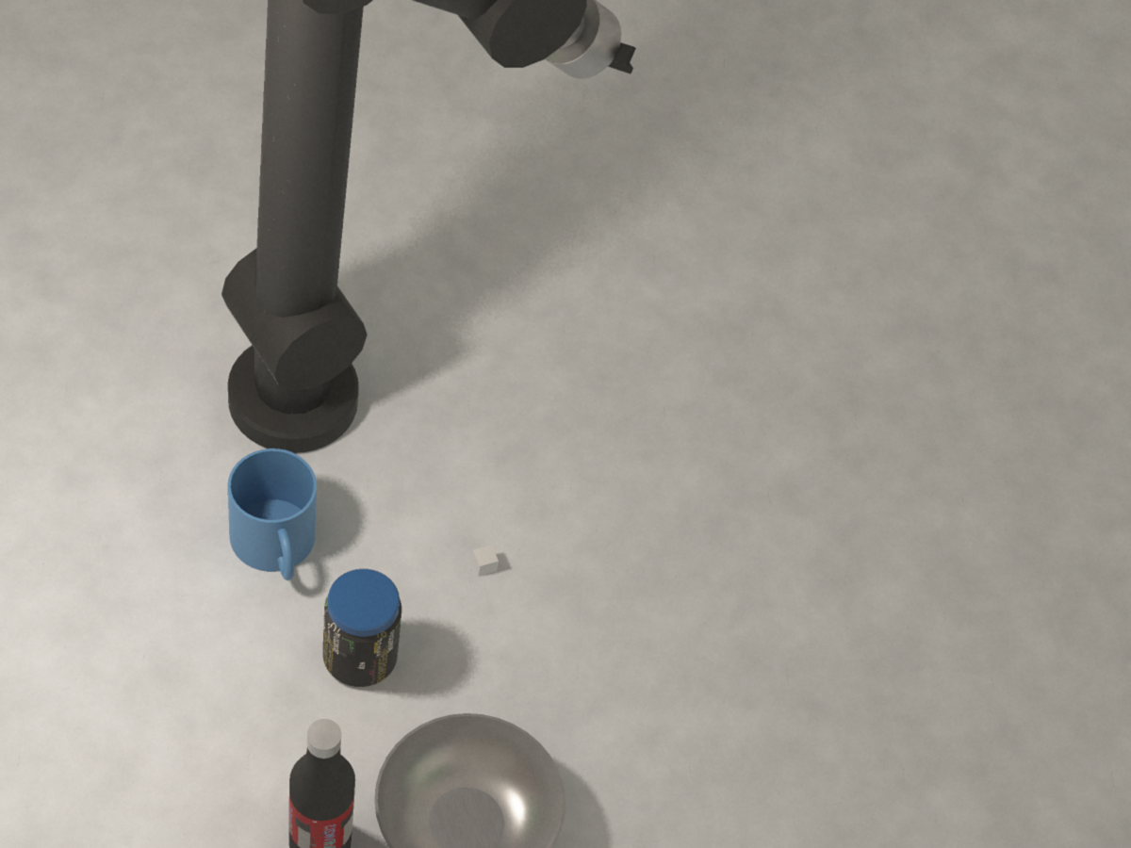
The mug is roughly 0.3 feet across.
A string stretched from the bottle at (321, 791) to the jar at (361, 627) would measure 0.7 feet.
Of the mug and the bottle, the one sitting further away is the mug.
Measured end to end, the mug is approximately 0.4 feet.
